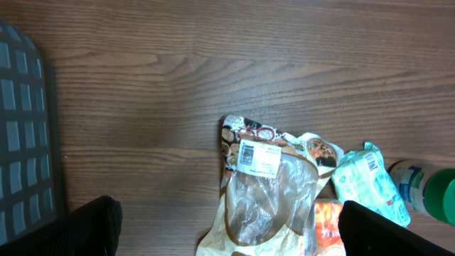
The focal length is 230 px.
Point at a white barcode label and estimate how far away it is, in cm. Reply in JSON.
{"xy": [259, 155], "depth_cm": 27.1}
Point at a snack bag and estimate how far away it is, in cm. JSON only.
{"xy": [360, 178], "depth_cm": 31.2}
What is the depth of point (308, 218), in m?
0.27
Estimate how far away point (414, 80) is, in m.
0.34
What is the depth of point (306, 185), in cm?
27.3
